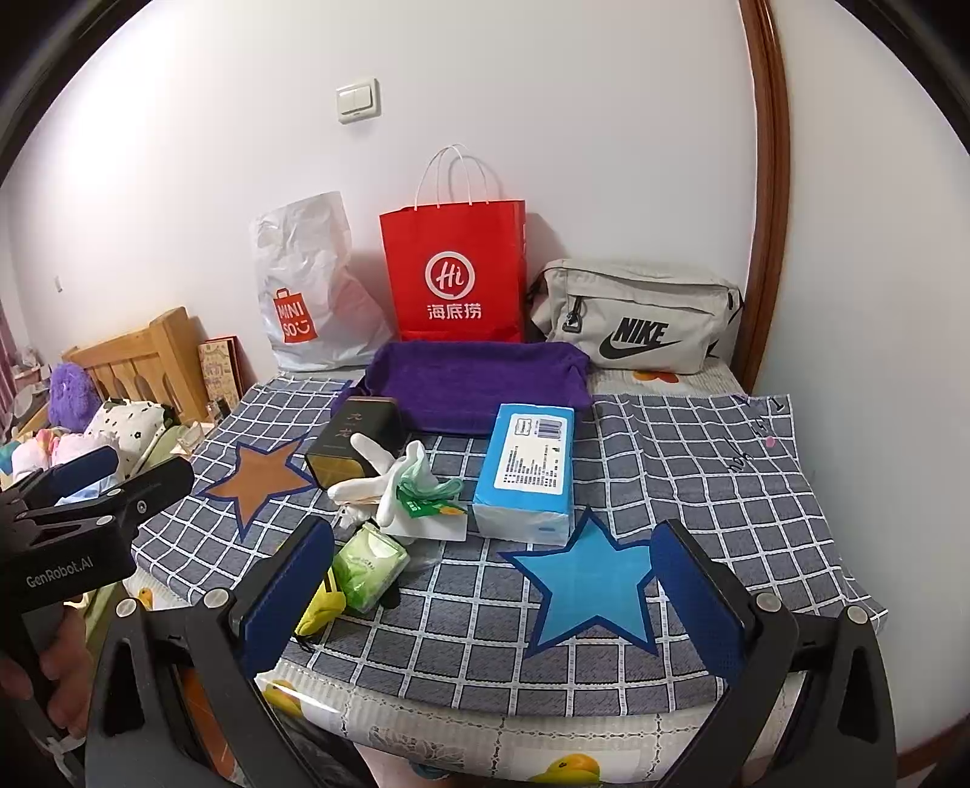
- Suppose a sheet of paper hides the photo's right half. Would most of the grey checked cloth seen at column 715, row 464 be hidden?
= yes
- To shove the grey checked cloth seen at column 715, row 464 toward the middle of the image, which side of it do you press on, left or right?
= right
